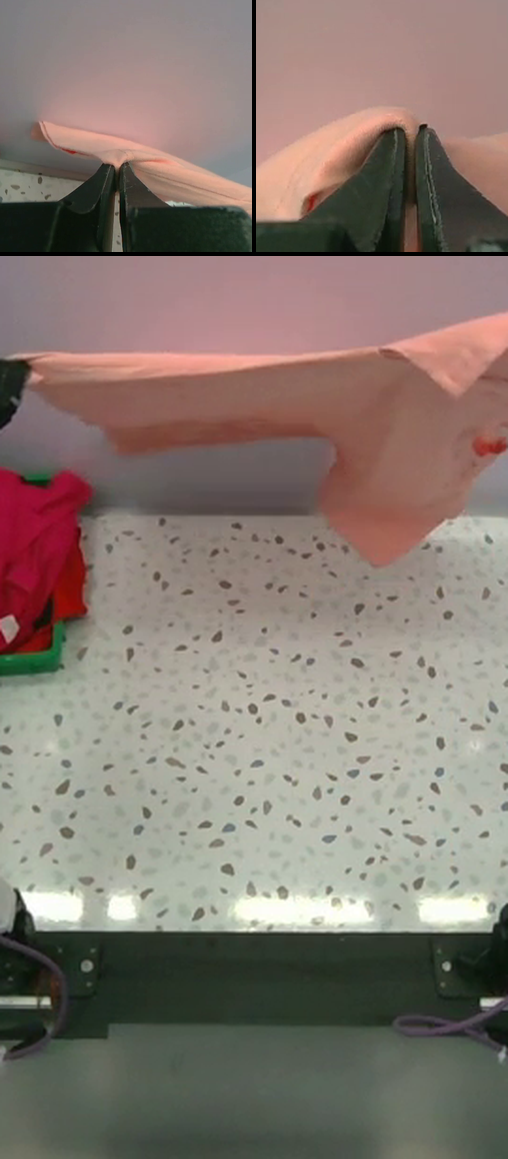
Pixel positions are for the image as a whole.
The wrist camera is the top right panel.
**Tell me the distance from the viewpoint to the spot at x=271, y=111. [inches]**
24.0 inches

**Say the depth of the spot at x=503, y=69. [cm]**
54.8 centimeters

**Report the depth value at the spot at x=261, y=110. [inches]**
24.0 inches

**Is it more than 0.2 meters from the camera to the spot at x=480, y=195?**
no

